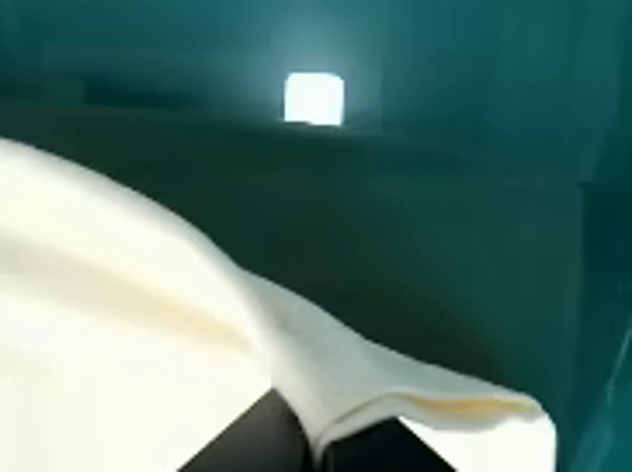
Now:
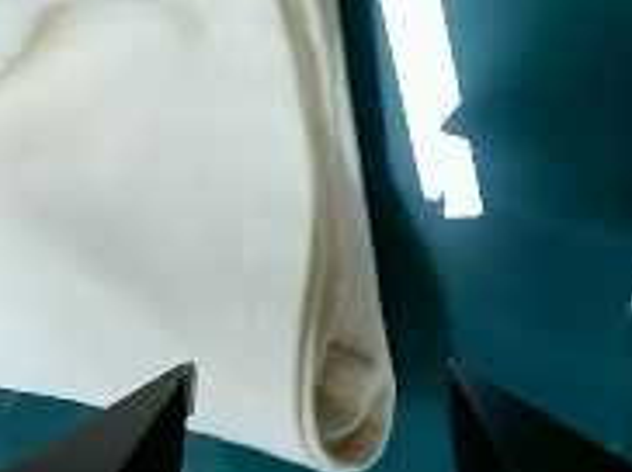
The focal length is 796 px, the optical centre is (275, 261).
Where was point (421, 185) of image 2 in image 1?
out of view
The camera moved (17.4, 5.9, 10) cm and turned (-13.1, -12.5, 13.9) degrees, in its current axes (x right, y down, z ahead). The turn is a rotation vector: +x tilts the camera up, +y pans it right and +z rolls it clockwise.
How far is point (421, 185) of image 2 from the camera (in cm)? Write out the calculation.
In image 1: out of view, so can't triangulate
Estimated depth ≈ 22.4 cm
